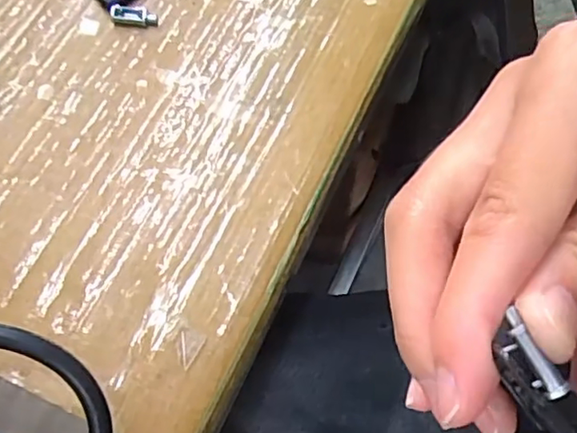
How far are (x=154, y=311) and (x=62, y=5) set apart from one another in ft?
0.475

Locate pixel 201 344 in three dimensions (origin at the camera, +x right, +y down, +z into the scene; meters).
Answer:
(-0.030, 0.044, 0.205)

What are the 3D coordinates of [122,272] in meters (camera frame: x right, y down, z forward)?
(-0.059, 0.020, 0.215)

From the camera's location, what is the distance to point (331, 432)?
0.353 m

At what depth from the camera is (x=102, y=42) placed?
0.846 feet

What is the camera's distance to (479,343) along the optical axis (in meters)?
0.111

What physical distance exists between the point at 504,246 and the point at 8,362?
0.164 metres

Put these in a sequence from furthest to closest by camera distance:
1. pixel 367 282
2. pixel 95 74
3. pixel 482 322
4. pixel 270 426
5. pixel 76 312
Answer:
1. pixel 367 282
2. pixel 270 426
3. pixel 95 74
4. pixel 76 312
5. pixel 482 322

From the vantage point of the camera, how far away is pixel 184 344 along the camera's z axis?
0.671 feet

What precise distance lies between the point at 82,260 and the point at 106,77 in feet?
0.262

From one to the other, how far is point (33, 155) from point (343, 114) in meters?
0.122

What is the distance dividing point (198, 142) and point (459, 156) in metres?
0.128

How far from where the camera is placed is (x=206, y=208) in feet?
0.745

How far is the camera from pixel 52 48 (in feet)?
0.844

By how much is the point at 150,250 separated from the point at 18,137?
0.071 metres

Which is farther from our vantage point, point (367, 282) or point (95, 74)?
point (367, 282)

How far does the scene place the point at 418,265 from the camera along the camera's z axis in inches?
5.07

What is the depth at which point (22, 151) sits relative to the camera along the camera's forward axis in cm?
23.6

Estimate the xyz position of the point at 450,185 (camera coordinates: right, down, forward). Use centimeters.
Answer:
(3.6, -0.7, 13.3)

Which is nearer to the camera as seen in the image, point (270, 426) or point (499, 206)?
point (499, 206)

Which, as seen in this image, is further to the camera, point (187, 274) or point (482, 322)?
point (187, 274)

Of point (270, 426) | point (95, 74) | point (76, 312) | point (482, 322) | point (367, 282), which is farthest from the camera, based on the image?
point (367, 282)

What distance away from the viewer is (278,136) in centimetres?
24.1
